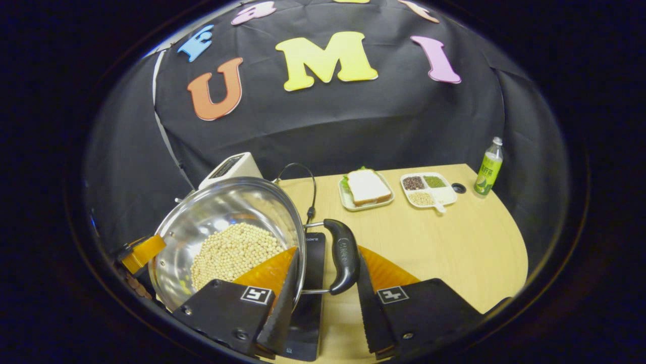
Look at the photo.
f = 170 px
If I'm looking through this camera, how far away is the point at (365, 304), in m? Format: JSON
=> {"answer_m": 0.063}
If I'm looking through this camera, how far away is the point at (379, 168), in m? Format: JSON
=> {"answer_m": 0.690}
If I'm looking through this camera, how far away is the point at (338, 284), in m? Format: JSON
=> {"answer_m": 0.092}
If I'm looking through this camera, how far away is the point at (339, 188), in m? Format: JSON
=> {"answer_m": 0.493}
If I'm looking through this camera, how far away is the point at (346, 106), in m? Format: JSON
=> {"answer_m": 0.546}
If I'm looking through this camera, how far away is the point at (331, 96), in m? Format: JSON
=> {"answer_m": 0.528}
